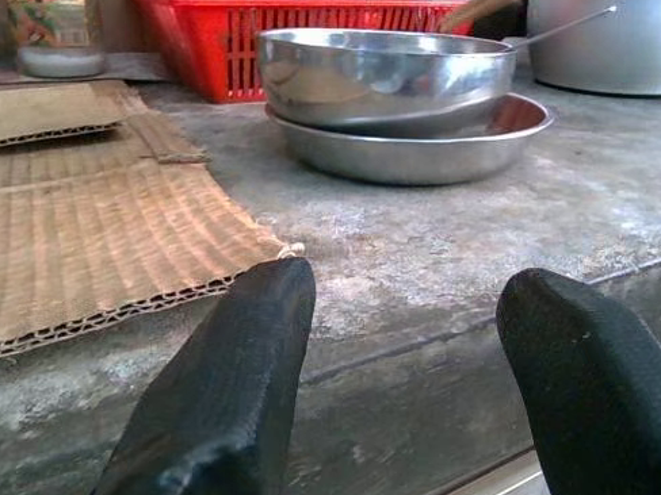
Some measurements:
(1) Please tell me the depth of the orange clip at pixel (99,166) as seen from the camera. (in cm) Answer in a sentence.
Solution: I don't see any orange clip in this image.
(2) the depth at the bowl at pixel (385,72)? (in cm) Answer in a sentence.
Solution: From where the picture was taken, the bowl at pixel (385,72) is about 25.4 cm away.
